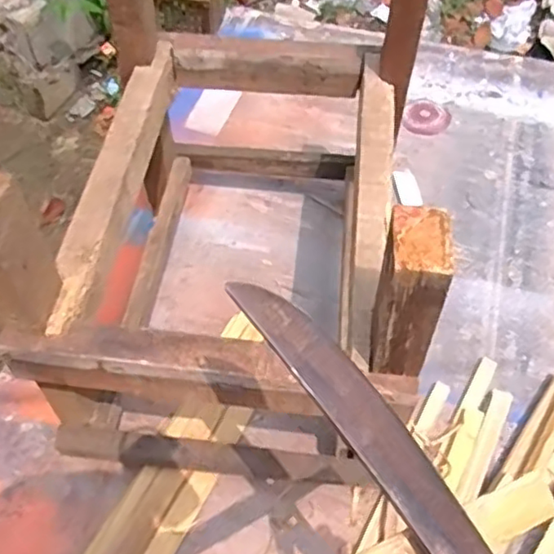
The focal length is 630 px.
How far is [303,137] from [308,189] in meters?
0.12

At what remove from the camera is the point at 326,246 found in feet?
3.23

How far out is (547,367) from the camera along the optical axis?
859 mm

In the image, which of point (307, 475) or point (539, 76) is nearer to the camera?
point (307, 475)

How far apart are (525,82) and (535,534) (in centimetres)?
84.1

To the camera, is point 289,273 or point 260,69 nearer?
point 260,69

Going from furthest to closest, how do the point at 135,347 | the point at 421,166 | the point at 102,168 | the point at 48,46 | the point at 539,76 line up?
the point at 48,46
the point at 539,76
the point at 421,166
the point at 102,168
the point at 135,347

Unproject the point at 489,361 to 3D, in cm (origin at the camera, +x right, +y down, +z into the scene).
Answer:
(28.5, 11.3, 85.7)

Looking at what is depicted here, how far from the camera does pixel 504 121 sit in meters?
1.16

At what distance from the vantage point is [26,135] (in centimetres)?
213.5

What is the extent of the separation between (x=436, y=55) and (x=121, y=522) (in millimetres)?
1043

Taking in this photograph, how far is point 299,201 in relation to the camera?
1.04 meters

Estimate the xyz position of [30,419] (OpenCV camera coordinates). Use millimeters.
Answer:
(-314, 182, 803)

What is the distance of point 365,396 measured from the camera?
31.7cm

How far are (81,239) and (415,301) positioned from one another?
33.4 cm

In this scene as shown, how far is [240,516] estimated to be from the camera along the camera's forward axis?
74.1 centimetres

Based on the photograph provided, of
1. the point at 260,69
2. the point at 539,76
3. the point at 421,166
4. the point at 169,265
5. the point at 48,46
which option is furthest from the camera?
the point at 48,46

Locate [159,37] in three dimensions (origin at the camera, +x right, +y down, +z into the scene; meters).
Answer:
(-0.150, -0.306, 0.802)

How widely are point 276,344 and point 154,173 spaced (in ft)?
2.25

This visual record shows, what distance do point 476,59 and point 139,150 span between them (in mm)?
830

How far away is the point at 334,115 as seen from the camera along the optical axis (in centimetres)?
115.2

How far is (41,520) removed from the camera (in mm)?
730

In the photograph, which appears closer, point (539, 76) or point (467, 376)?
point (467, 376)
